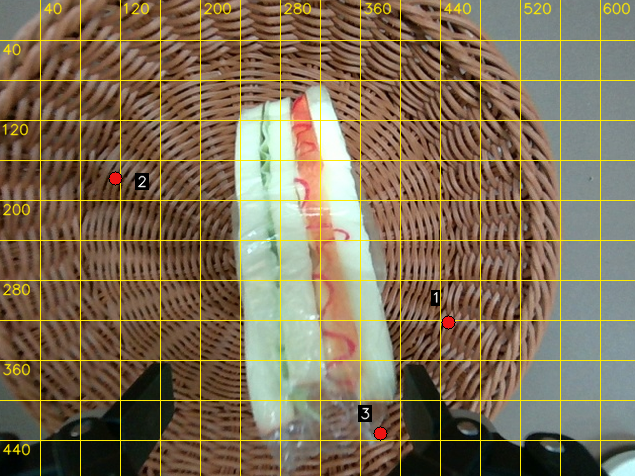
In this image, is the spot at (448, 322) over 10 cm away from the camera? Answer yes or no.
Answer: yes
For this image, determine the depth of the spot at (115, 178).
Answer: ~22.2 cm
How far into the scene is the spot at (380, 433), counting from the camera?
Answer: ~22.3 cm
